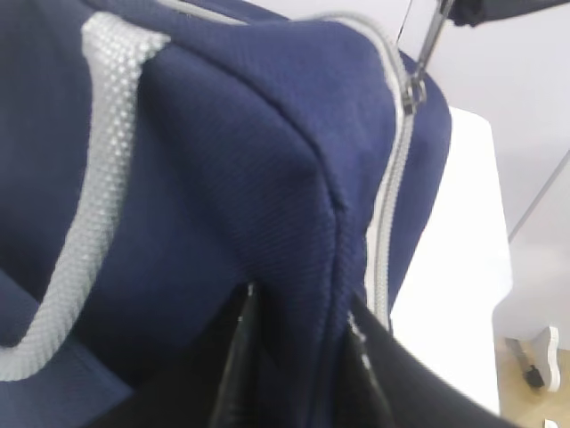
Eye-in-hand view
1. Between pixel x=482, y=162 and pixel x=557, y=344, which is at greater depth?
Pixel x=557, y=344, by depth.
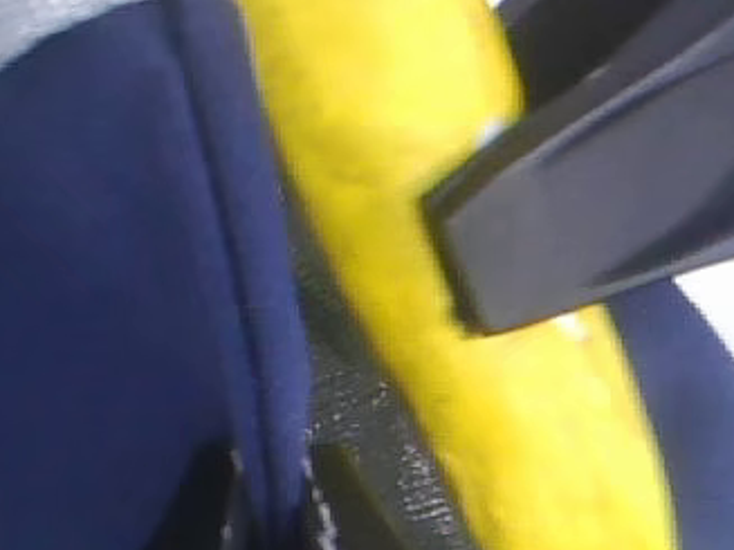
2. Between pixel x=546, y=257 and pixel x=369, y=546, which is at greater depth?
Pixel x=546, y=257, by depth.
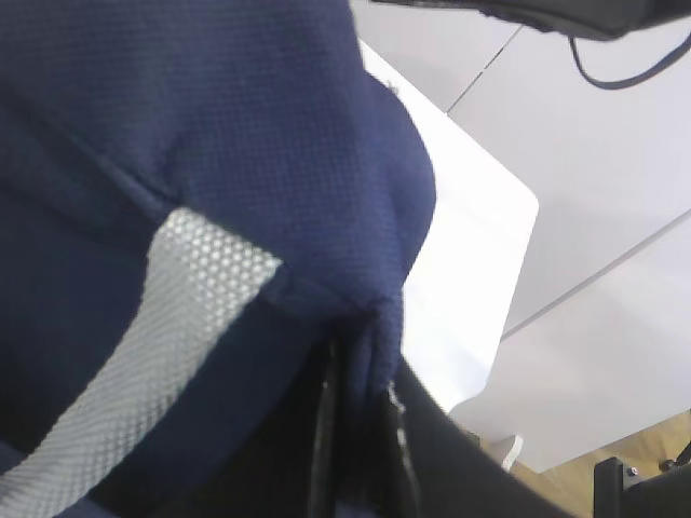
3. Between pixel x=474, y=76 and pixel x=322, y=268, which is at greater depth?
Pixel x=474, y=76, by depth.
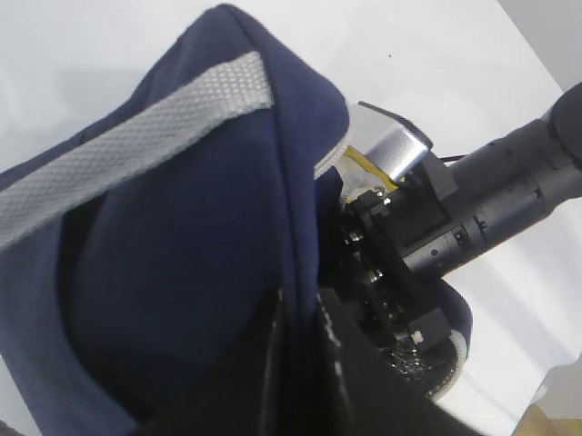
4. Between pixel x=454, y=395 and pixel x=239, y=109, which is at greater depth?
Pixel x=454, y=395, by depth.
